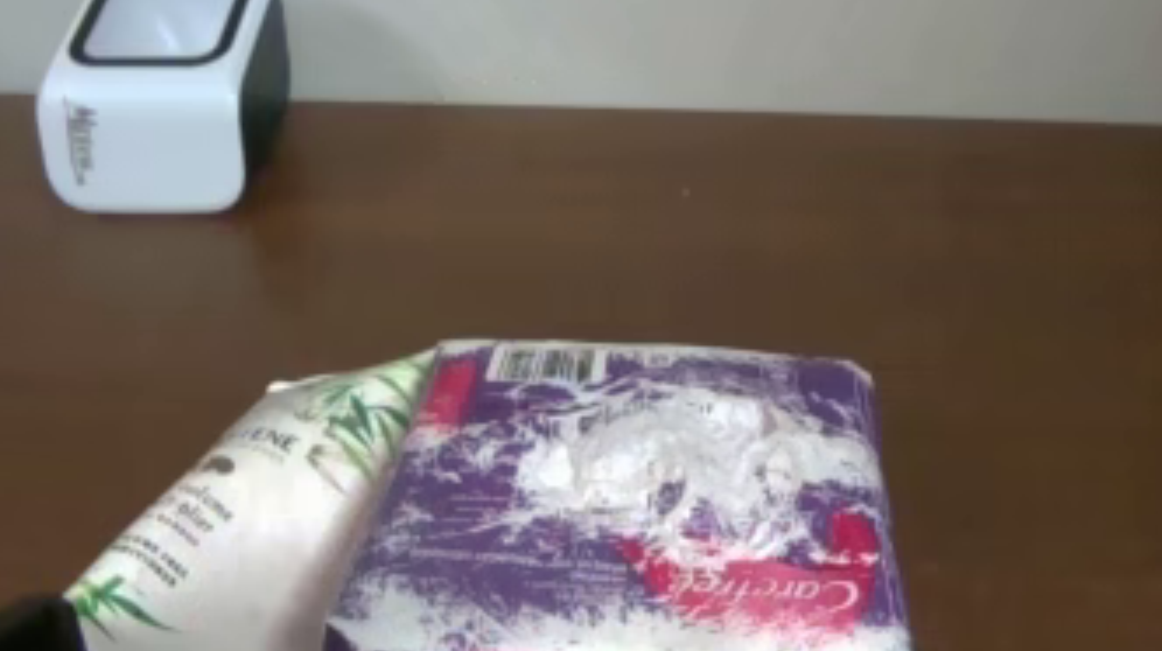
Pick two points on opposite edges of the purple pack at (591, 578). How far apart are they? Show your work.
Actual size ≈ 12.2 cm
Edge pixels: (351, 567), (899, 594)
Apparent size = √((899 − 351)² + (594 − 567)²) = 549 px
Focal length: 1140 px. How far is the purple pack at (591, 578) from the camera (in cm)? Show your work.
Distance = focal length × actual size / apparent size = 1140 × 12.2 / 549 = 25.3 cm
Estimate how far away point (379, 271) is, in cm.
48.1
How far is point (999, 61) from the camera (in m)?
0.611
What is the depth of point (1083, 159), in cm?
58.5
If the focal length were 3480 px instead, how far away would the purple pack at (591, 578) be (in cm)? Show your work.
Distance = focal length × actual size / apparent size = 3480 × 12.2 / 549 = 77.3 cm
